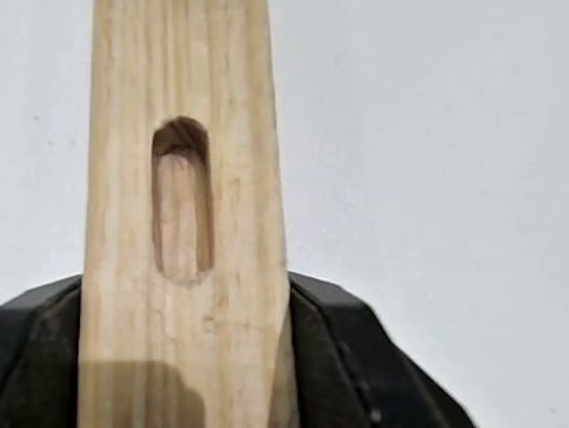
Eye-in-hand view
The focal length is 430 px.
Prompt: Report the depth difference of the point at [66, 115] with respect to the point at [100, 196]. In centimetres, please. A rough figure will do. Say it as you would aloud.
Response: three centimetres

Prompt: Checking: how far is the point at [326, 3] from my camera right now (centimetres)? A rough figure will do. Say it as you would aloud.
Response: fourteen centimetres

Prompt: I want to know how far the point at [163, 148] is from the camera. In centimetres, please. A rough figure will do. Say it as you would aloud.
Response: nine centimetres

